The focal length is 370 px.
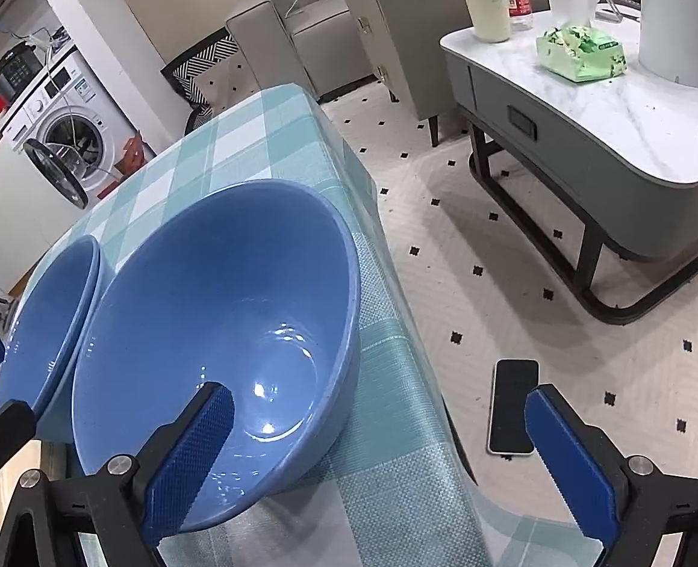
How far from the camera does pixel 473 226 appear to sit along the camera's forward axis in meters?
0.781

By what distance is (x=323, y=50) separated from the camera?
3.941 feet

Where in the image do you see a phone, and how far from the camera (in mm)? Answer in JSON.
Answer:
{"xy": [512, 405], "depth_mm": 541}

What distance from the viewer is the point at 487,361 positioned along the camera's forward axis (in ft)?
1.984

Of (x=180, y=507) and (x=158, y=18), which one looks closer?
(x=180, y=507)

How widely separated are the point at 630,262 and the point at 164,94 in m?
2.072

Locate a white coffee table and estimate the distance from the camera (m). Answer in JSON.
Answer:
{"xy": [663, 112], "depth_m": 0.320}

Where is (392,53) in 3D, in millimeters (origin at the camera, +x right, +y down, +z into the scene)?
(95, -559, 768)

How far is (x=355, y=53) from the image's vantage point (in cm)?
123.7

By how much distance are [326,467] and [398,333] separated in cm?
8.5

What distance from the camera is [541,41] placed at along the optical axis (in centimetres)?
41.8

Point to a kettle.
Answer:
(688, 20)

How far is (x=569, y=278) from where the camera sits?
1.970 ft

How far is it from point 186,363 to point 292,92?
0.407 metres

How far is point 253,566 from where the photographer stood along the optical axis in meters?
0.152

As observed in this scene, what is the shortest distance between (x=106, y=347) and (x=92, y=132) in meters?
1.768

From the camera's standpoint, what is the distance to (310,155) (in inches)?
13.42

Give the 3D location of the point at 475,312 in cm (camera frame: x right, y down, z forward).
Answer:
(23.7, 5.5, 66.6)

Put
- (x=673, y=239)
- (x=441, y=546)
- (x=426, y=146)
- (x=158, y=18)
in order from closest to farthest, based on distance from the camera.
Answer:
1. (x=441, y=546)
2. (x=673, y=239)
3. (x=426, y=146)
4. (x=158, y=18)

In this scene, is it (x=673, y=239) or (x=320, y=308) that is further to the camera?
(x=673, y=239)
